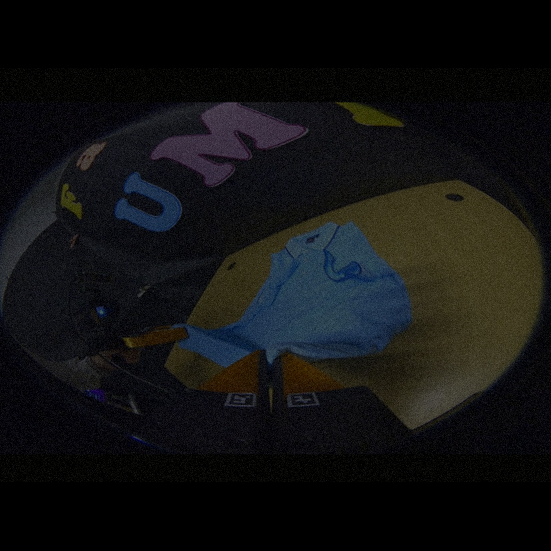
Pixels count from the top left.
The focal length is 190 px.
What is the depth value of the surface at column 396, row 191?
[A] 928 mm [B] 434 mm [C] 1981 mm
[B] 434 mm
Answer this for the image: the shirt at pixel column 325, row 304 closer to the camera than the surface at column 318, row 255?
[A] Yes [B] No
[A] Yes
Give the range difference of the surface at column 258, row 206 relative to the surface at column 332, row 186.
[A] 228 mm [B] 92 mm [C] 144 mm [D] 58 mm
[B] 92 mm
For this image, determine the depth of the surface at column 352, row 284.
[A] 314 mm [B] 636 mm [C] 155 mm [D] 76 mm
[A] 314 mm
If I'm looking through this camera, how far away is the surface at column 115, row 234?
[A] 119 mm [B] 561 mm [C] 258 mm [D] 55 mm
[B] 561 mm
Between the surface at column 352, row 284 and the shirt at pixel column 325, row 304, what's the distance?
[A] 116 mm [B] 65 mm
[B] 65 mm
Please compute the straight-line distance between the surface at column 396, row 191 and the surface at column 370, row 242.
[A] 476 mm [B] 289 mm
[B] 289 mm
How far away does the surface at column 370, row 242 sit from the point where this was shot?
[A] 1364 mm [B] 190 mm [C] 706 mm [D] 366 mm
[D] 366 mm
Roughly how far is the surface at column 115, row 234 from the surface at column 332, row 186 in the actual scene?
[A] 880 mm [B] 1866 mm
[A] 880 mm
